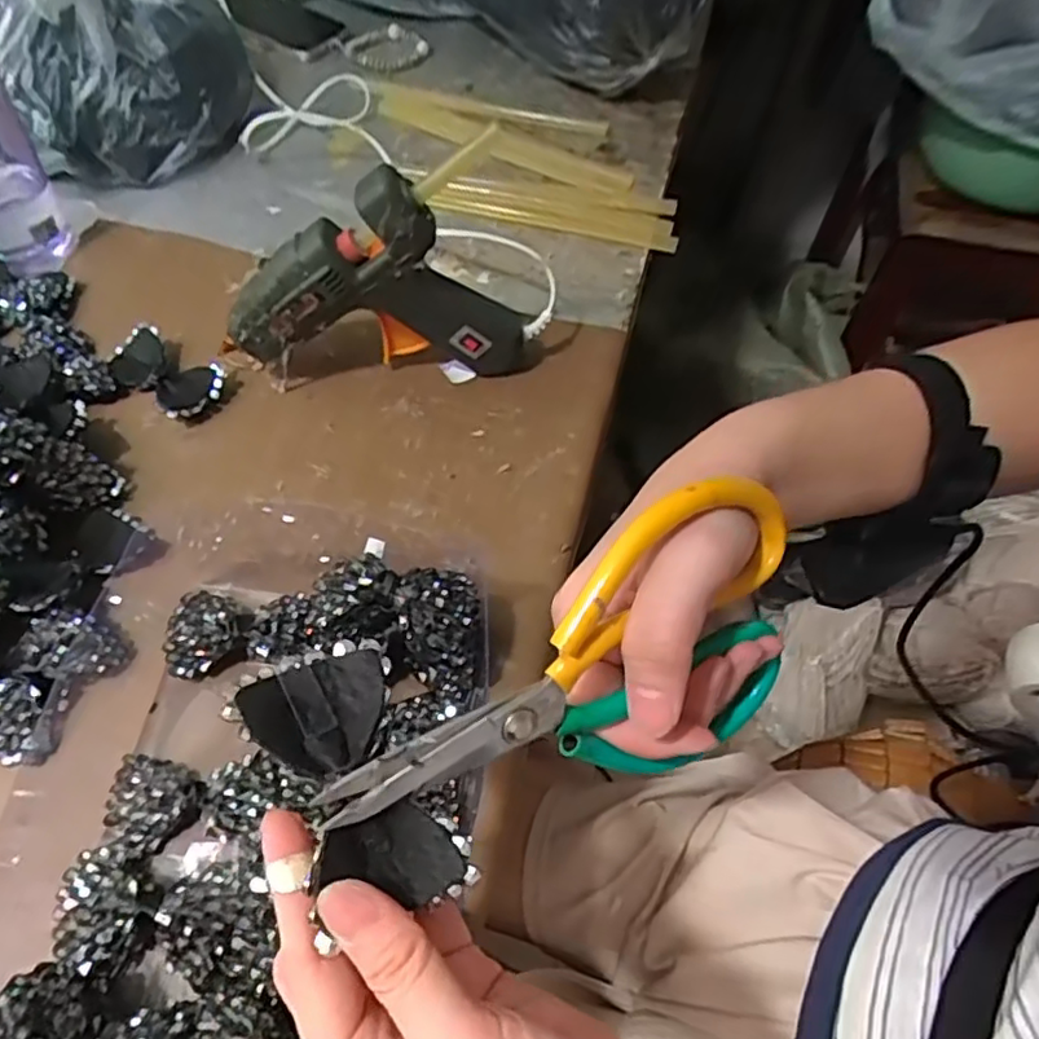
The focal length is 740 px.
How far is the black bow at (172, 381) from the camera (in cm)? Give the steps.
Edges: (118, 348), (219, 407)
Physical size ≈ 8.6 cm
Apparent size = √((219 − 118)² + (407 − 348)²) = 117 px
Depth = focal length × physical size / apparent size = 740 × 8.6 / 117 = 54.4 cm
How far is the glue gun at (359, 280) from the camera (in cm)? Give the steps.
Edges: (227, 317), (526, 317)
Physical size ≈ 19.8 cm
Apparent size = 526 − 227 = 299 px
Depth = focal length × physical size / apparent size = 740 × 19.8 / 299 = 49.0 cm
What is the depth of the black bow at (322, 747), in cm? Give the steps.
Edges: (302, 661), (412, 912)
Physical size ≈ 8.8 cm
Apparent size = √((412 − 302)² + (912 − 661)²) = 274 px
Depth = focal length × physical size / apparent size = 740 × 8.8 / 274 = 23.8 cm
